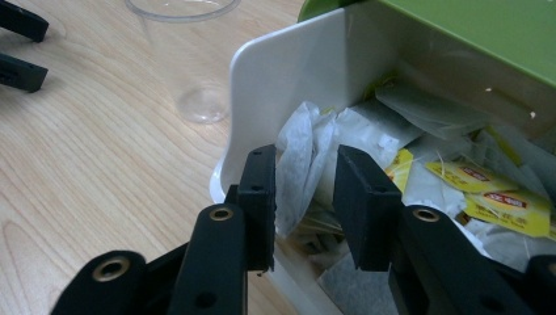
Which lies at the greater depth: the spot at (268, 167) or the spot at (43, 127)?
spot at (43, 127)
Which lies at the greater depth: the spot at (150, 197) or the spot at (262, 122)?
spot at (150, 197)
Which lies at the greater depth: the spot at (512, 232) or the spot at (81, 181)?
spot at (81, 181)
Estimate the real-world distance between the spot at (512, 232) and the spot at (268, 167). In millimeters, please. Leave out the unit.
96
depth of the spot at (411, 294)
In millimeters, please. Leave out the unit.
65
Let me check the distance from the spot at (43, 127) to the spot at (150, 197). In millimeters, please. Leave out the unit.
115
